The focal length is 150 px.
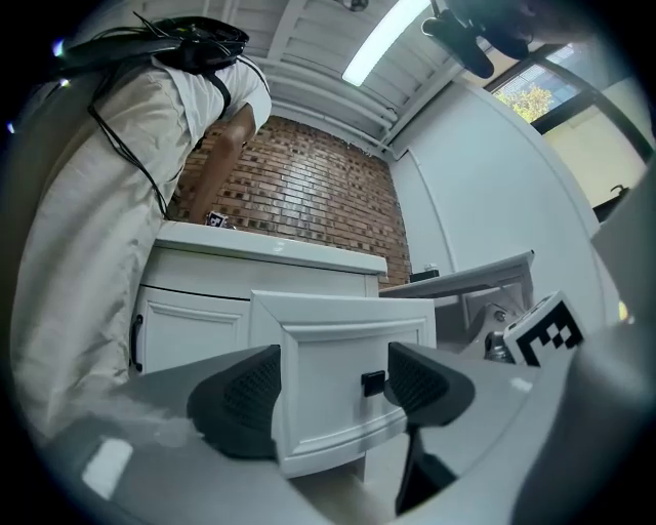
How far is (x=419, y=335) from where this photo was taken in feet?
0.701

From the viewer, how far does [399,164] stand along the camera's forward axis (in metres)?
1.410

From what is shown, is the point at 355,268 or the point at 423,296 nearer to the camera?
the point at 355,268

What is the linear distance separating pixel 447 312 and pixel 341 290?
0.926 metres

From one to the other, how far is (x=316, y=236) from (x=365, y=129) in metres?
1.661

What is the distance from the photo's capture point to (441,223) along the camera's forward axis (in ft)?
3.284

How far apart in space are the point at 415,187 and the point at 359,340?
1.527 metres

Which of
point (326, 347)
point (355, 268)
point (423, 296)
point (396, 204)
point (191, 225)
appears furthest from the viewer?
point (396, 204)

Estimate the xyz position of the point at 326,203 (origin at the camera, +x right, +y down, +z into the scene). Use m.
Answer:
(-0.022, -0.426, 1.046)

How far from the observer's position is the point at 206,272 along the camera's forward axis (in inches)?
11.51

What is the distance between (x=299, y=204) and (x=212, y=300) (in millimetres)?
827

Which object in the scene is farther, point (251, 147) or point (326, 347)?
point (251, 147)

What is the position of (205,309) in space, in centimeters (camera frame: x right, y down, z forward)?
(-26.3, 9.6, 27.0)

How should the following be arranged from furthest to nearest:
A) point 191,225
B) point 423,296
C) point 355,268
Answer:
point 423,296, point 355,268, point 191,225

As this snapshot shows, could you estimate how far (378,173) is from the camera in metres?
1.423

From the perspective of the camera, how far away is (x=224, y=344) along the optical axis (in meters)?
0.266

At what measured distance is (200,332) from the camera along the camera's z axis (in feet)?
0.826

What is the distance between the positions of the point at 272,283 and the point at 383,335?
0.869 ft

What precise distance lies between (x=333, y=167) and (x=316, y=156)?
0.586ft

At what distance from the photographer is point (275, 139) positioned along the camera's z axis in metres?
1.048

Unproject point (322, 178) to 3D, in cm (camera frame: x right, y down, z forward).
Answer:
(-5.6, -65.6, 110.3)

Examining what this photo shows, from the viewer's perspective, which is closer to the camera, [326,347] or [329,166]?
[326,347]

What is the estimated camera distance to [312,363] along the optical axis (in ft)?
0.480
